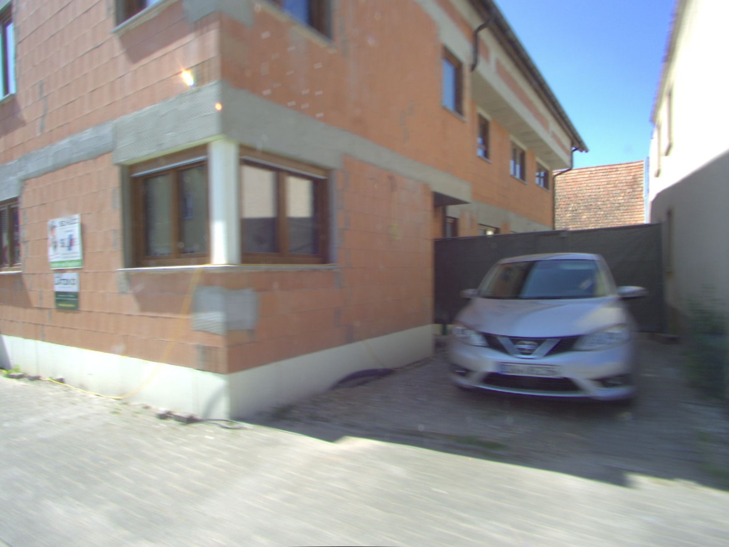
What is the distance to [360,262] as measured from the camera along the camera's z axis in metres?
6.32

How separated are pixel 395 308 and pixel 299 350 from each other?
2.31 m

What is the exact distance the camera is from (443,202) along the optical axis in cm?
977

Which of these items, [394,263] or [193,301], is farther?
[394,263]

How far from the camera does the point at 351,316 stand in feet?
20.1

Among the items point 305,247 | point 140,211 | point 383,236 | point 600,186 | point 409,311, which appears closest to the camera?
point 140,211

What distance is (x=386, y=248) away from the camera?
6908 millimetres

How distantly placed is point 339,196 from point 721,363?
4.55 meters

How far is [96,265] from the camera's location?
18.5 feet

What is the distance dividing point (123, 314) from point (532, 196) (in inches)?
635

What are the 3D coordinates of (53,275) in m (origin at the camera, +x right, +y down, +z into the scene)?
(-4.53, 0.02, 6.31)

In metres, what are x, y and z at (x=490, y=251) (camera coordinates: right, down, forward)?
(2.60, -0.43, 9.38)

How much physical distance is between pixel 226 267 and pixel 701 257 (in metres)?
6.21

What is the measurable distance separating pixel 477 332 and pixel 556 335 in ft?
2.47

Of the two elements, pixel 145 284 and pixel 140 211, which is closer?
pixel 145 284

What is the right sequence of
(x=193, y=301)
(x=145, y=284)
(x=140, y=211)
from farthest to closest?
1. (x=140, y=211)
2. (x=145, y=284)
3. (x=193, y=301)

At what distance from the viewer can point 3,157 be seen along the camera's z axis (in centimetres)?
731

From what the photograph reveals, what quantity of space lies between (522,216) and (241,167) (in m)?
14.0

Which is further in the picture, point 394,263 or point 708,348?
point 394,263

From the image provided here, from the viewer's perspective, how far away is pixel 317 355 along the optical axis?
18.0 ft

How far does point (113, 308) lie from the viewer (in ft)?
17.8

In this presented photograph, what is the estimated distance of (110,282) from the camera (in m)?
5.46

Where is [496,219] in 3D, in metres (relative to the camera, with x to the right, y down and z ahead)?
(4.06, -1.60, 14.07)
